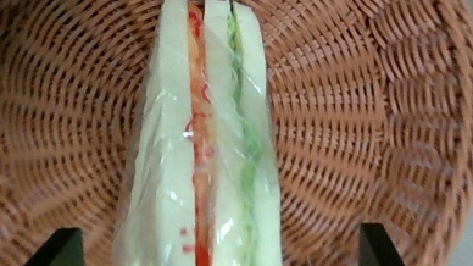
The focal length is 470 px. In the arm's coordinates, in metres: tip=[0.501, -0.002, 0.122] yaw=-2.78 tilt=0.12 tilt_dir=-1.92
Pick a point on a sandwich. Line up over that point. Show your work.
Sandwich: at (209, 167)
Going straight down, the gripper lands at: (253, 175)
Offset right in the picture ≈ -0.019 m
Offset up in the picture ≈ 0.006 m
Picture right, in the arm's axes = (cos(yaw), sin(yaw)) = (cos(-2.78), sin(-2.78)) = (-0.935, -0.354)
Picture up, in the arm's axes = (-sin(yaw), cos(yaw)) = (0.354, -0.935)
Move = offset right × picture right + offset up × picture up = -0.019 × (-0.935, -0.354) + 0.006 × (0.354, -0.935) = (0.020, 0.001) m
New position = tip + move = (0.501, -0.002) + (0.020, 0.001) = (0.521, -0.001) m
Length of the move = √(0.020² + 0.001²) = 0.02002 m
Already lined up (within 0.02 m)? 0.02002 ≥ 0.02, so no
